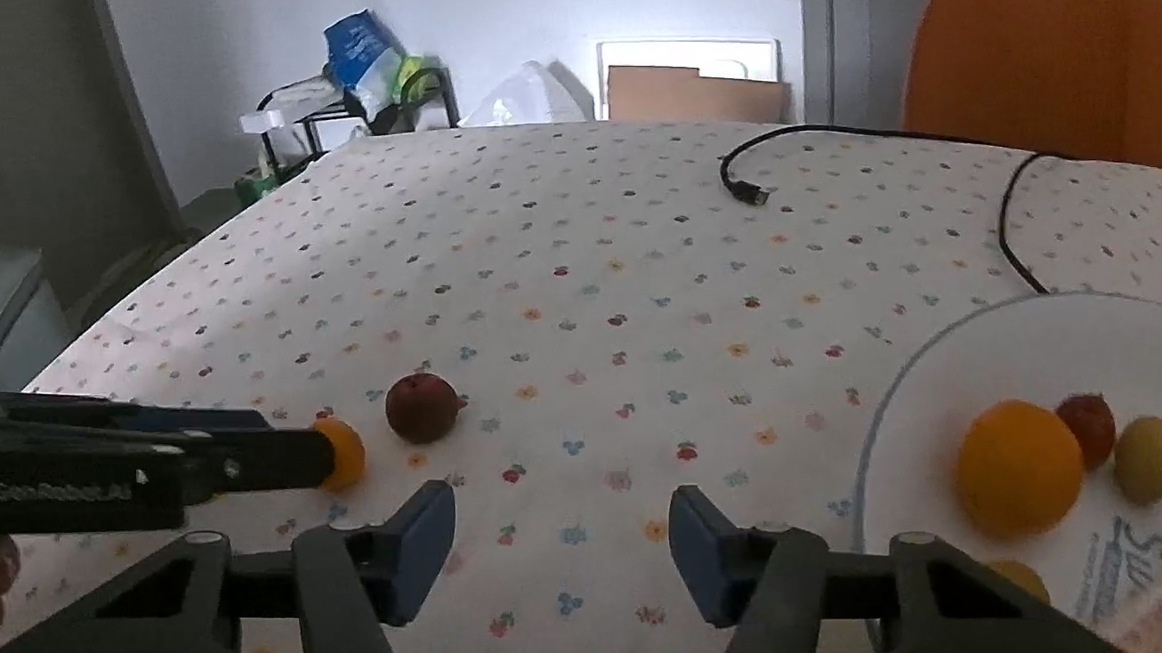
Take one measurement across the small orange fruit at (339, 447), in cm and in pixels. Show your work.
Actual size ≈ 2.5 cm
Edge pixels: (336, 418), (344, 489)
Size in pixels = √((344 − 336)² + (489 − 418)²) = 71 px
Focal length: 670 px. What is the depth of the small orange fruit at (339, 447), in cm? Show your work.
Distance from the camera = focal length × actual size ÷ size in pixels = 670 × 2.5 ÷ 71 = 23.6 cm
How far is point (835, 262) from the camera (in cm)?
28.4
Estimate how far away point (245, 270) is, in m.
0.38
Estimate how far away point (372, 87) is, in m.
1.71
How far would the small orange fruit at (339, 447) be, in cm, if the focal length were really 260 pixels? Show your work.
Distance from the camera = focal length × actual size ÷ size in pixels = 260 × 2.5 ÷ 71 = 9.2 cm
